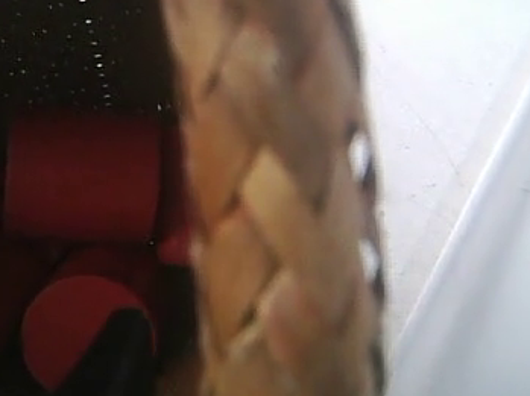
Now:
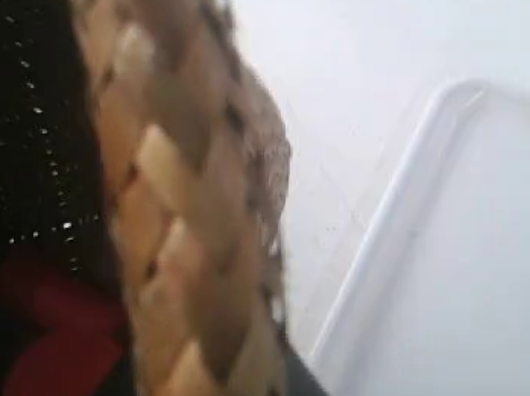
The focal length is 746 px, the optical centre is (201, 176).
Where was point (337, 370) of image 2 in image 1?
[436, 344]
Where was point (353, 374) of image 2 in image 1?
[453, 348]
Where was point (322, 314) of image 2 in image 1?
[419, 282]
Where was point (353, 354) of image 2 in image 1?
[454, 326]
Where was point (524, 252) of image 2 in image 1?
out of view
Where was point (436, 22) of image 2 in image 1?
out of view
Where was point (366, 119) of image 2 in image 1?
[474, 62]
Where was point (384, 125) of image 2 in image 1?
[495, 68]
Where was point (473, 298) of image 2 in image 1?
out of view
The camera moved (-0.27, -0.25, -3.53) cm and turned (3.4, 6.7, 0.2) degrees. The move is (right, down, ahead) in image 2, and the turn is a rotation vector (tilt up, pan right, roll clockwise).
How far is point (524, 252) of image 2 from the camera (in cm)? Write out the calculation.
Same point in image 1: out of view, so can't triangulate
Depth by eye ≈ 40.8 cm
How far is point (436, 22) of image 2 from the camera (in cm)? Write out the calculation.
Same point in image 1: out of view, so can't triangulate
Depth by eye ≈ 47.9 cm
